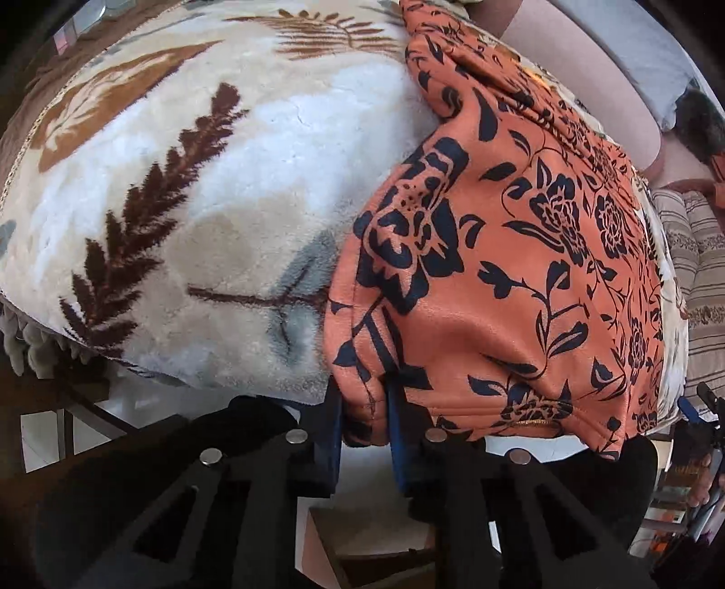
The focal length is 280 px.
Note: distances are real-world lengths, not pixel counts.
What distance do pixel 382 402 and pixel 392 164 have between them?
10.7 cm

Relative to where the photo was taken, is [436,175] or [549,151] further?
[549,151]

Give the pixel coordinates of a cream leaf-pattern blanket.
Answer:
[203, 190]

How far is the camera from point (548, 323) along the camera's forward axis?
106 millimetres

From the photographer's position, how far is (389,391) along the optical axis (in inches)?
3.98

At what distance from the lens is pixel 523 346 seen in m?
0.099

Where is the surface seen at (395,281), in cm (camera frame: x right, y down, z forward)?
(1.2, -1.1, 9.4)

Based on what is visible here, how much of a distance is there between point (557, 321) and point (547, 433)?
71 millimetres

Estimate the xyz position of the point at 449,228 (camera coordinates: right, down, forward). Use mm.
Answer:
(36, -34, 106)

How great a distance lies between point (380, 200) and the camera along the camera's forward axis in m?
0.099

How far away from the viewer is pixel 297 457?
0.227 feet

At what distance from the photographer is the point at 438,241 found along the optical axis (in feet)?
0.339

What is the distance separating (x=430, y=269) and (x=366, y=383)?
0.048m

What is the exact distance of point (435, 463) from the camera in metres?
0.069

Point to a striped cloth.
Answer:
(697,272)

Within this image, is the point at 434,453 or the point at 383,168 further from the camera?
the point at 383,168

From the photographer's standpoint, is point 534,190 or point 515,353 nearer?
point 515,353

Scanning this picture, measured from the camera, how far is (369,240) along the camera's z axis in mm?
99

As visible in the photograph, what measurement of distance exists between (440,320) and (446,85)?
126 mm
